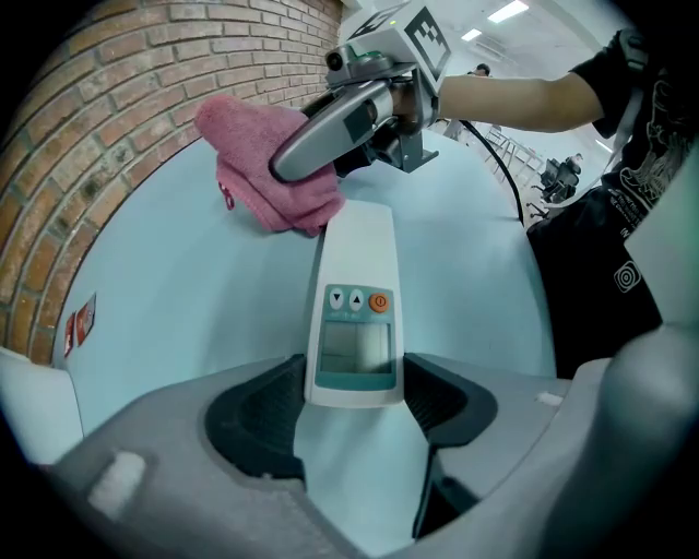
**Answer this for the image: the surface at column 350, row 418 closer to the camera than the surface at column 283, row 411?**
nope

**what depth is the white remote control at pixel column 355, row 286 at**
~0.102 m

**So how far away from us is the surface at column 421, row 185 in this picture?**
~0.200 m

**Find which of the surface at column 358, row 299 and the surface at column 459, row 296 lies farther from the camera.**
the surface at column 459, row 296

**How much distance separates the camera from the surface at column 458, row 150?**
~0.326 m

